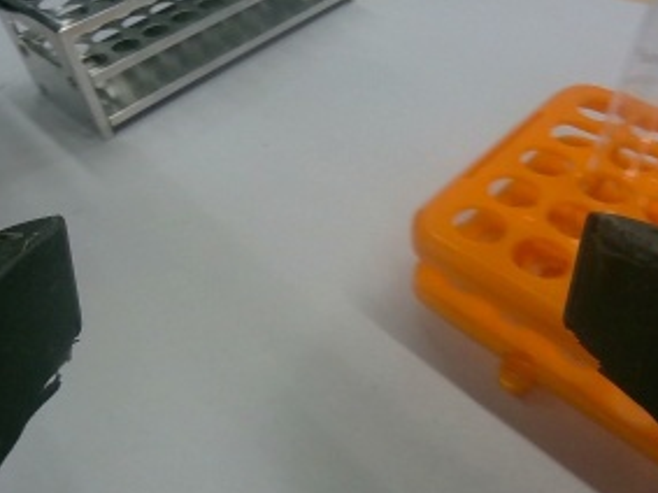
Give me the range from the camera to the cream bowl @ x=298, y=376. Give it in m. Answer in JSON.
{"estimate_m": null}
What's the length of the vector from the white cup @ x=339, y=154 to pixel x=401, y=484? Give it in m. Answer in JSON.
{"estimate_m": null}
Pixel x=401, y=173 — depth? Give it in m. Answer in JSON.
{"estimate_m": 0.274}
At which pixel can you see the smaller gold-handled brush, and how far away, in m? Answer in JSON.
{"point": null, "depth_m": null}
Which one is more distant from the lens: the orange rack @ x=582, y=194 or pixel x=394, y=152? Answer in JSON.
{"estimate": "pixel x=394, y=152"}
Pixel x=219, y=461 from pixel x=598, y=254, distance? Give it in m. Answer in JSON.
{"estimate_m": 0.145}
